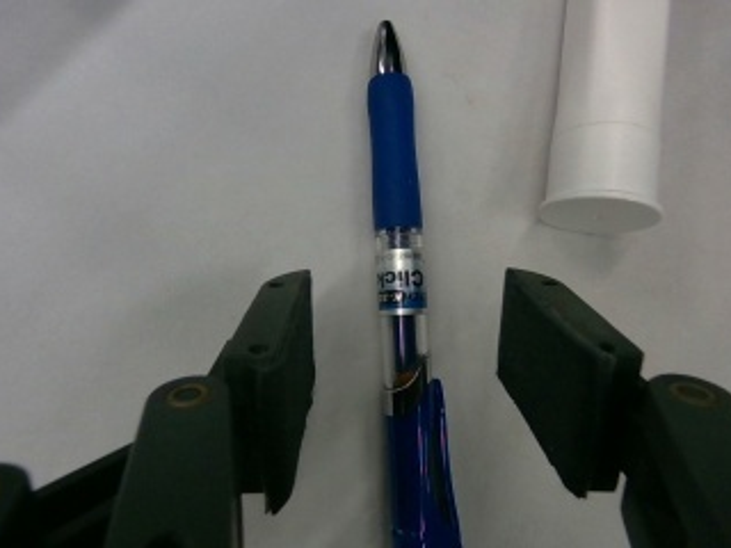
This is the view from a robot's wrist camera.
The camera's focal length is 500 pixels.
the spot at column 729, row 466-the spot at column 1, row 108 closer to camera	spot at column 729, row 466
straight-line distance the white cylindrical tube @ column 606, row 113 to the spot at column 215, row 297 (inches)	4
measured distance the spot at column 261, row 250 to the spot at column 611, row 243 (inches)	4
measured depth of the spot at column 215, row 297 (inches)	5
